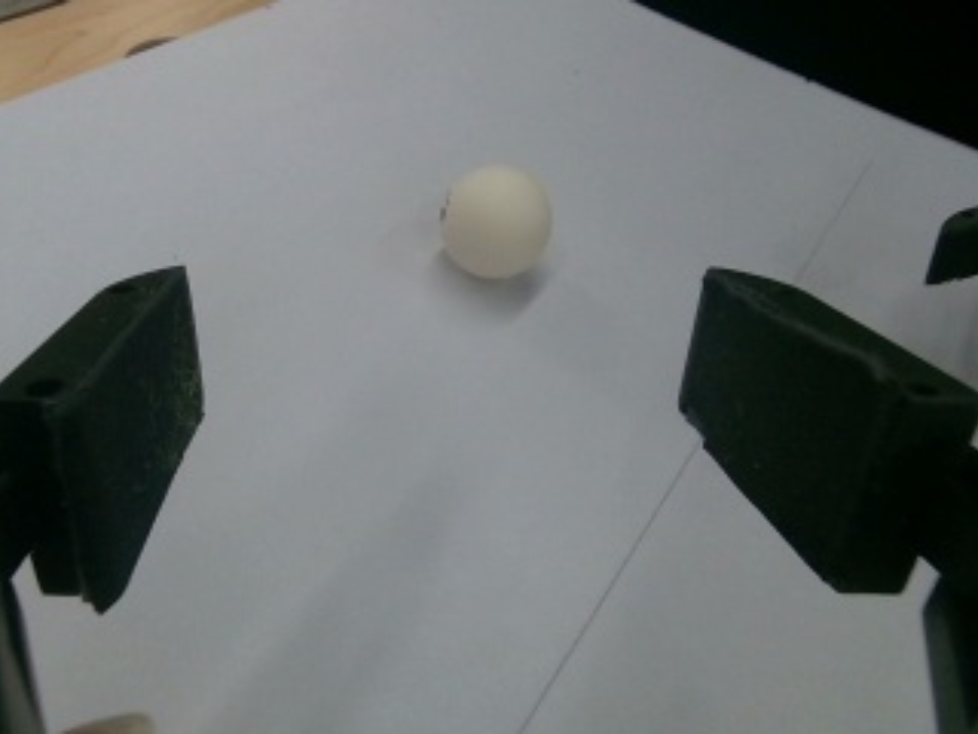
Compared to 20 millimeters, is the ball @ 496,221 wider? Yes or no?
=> Yes.
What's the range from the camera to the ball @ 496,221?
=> 8.6 inches.
